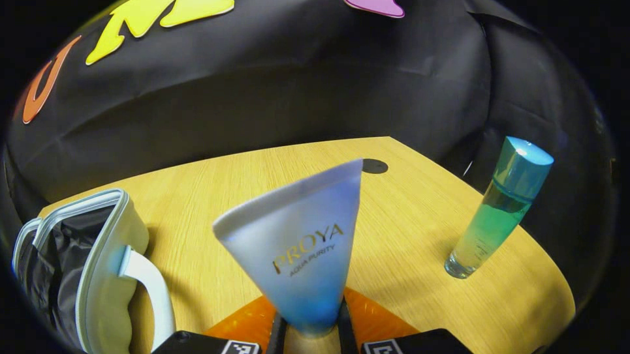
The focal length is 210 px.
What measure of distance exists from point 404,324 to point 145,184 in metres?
0.428

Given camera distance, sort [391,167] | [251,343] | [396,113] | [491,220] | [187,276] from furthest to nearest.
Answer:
[396,113] → [391,167] → [187,276] → [491,220] → [251,343]

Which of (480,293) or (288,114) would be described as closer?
(480,293)

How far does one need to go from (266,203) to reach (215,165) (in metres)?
0.321

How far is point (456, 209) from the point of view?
22.7cm

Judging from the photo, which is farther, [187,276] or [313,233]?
[187,276]

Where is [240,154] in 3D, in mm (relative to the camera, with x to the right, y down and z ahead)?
(-140, -52, 373)

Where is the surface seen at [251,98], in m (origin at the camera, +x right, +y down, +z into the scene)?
(-0.113, -0.163, 0.338)

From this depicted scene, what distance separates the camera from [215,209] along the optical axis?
9.03 inches

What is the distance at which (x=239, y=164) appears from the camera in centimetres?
33.2

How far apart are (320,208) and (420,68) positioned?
0.507 metres

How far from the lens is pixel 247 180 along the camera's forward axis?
287mm

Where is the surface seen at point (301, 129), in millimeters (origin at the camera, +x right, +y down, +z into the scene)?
(-26, -108, 403)

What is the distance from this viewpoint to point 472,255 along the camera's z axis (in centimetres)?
12.3

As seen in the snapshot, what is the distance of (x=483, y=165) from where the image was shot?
482 mm

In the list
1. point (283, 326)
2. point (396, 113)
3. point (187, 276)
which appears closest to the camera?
point (283, 326)

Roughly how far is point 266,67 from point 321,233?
0.359 metres

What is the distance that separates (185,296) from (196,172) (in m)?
0.246

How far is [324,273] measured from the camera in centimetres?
7.3

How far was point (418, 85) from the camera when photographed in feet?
1.344

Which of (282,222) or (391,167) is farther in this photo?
(391,167)

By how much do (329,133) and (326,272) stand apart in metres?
0.384

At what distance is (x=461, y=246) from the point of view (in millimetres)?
135
